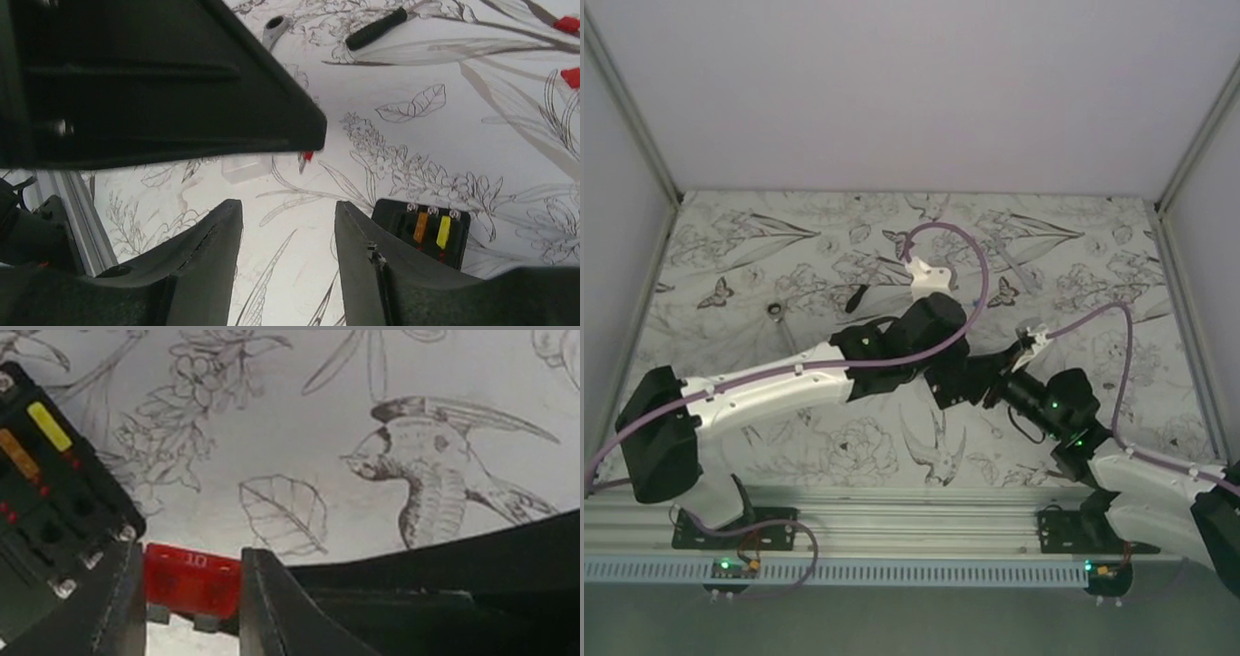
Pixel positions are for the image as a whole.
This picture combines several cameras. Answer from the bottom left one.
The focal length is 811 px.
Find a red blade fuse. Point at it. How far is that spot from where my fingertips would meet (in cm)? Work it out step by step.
Where the fingertips would meet: pixel (169, 561), depth ~ 15.0 cm
Red blade fuse: pixel (188, 570), depth ~ 15.3 cm
Forward = object depth - fingertip depth = 15.3 - 15.0 = 0.3 cm
Right of the fingertips ~ 0.4 cm
Down from the fingertips ~ 0.2 cm
Straight-line distance = sqrt(forward**2 + right**2 + down**2) = sqrt(0.3**2 + 0.4**2 + 0.2**2) = 0.5 cm
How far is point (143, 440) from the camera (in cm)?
32.6
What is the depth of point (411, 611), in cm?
17.5
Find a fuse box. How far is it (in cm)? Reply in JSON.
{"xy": [7, 508], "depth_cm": 28.6}
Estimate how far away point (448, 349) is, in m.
0.38
